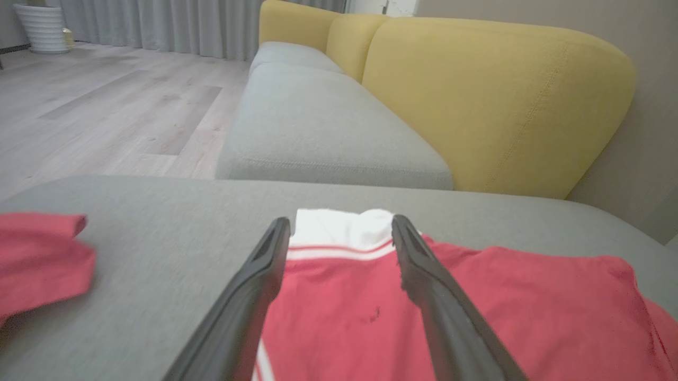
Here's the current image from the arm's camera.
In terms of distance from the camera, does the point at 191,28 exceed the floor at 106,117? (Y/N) Y
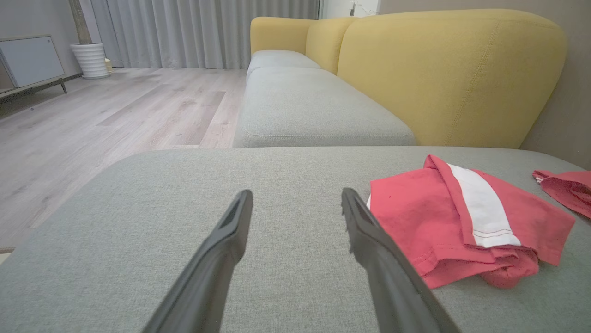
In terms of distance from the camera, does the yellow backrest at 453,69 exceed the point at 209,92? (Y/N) N
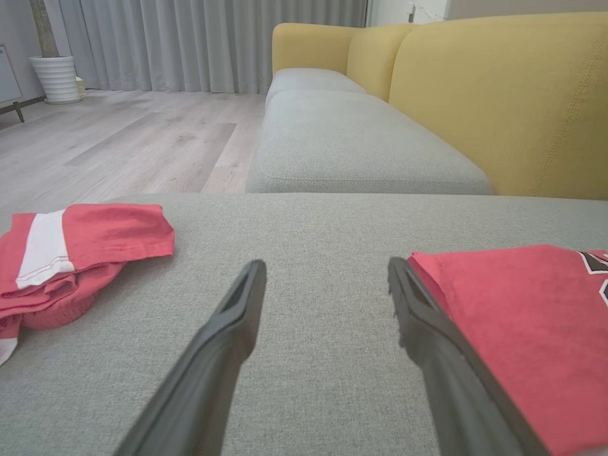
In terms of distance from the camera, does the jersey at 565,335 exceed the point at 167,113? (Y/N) N
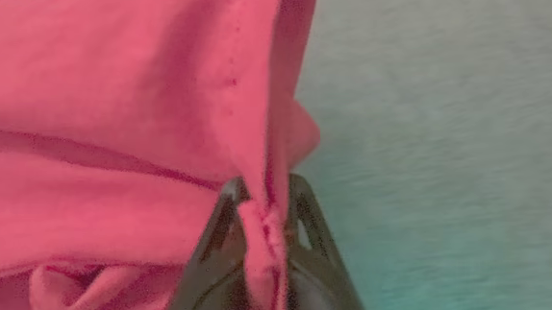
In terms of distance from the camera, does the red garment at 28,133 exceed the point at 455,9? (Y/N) N
